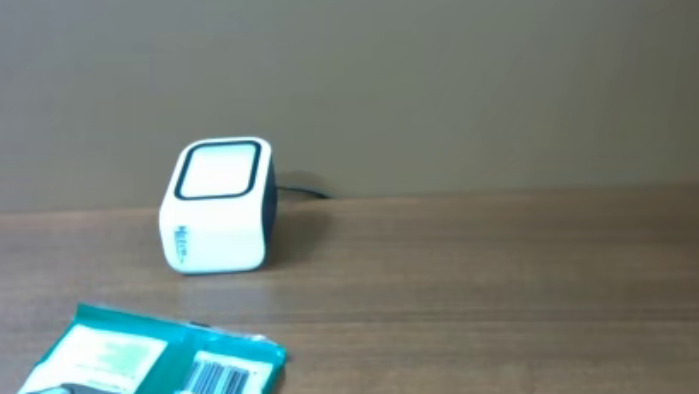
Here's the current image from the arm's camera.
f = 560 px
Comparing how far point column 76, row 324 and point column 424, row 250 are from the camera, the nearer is point column 76, row 324.
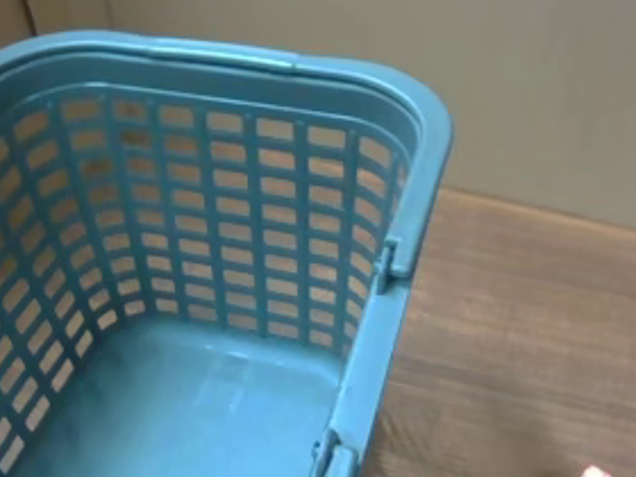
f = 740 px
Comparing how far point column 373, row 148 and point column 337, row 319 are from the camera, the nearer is point column 373, row 148.
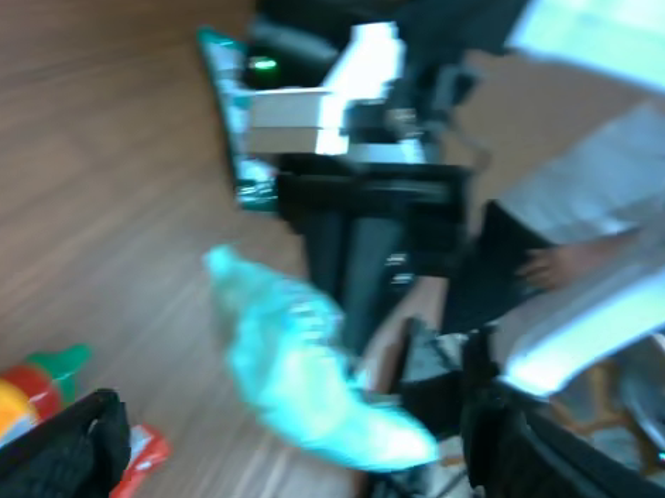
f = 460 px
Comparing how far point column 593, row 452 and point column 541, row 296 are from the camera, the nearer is point column 593, row 452.
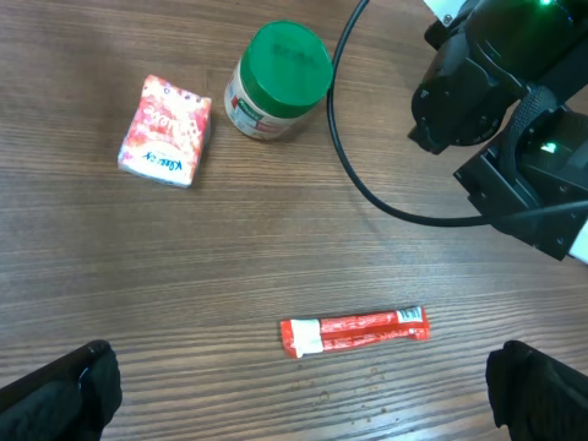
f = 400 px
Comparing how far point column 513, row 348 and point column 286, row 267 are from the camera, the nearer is point column 513, row 348.
